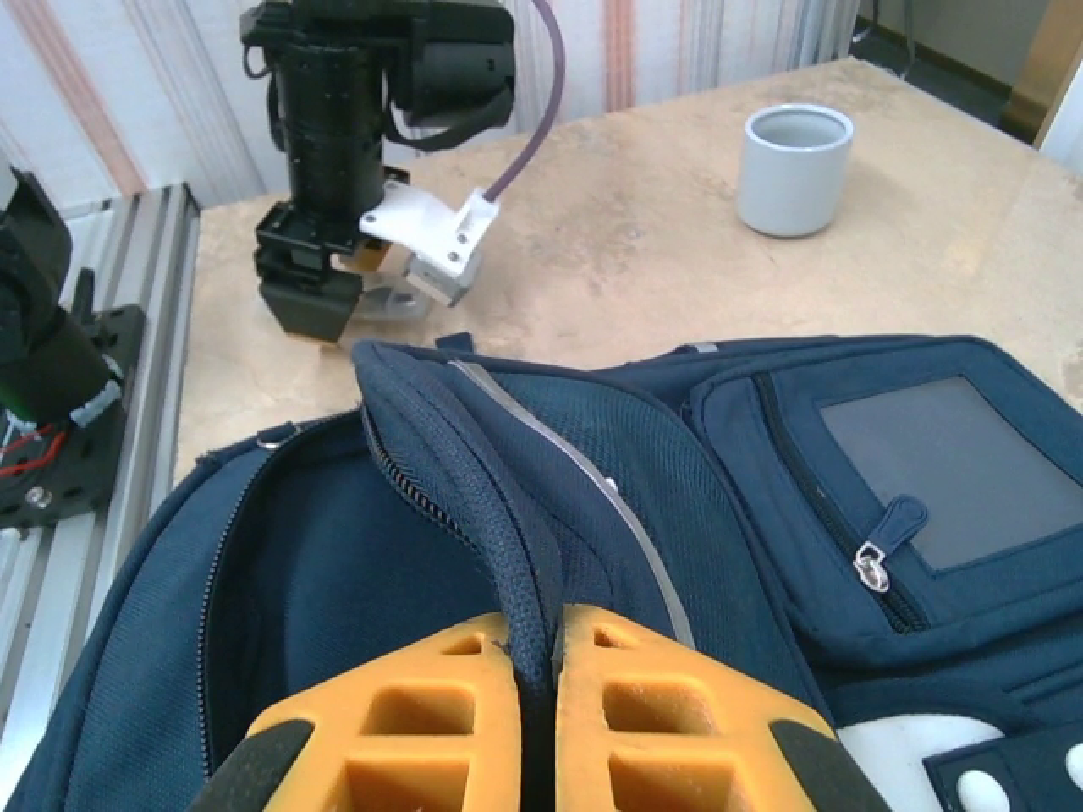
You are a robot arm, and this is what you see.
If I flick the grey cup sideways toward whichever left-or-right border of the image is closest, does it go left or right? Right.
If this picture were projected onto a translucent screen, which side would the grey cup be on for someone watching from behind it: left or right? Left.
